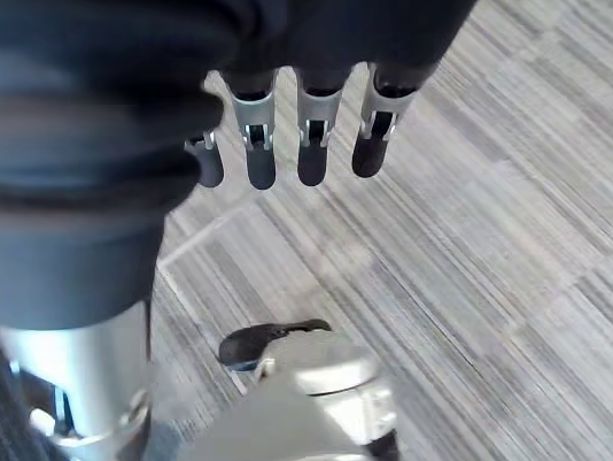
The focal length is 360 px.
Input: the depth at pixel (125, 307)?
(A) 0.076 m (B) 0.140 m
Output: A
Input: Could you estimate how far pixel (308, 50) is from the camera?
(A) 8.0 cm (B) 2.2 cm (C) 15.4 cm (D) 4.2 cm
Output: A
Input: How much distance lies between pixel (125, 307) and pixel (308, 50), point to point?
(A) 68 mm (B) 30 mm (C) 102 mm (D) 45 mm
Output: A
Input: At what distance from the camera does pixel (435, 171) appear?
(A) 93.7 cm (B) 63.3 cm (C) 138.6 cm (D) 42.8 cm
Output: B
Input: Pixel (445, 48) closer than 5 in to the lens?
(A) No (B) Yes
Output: B
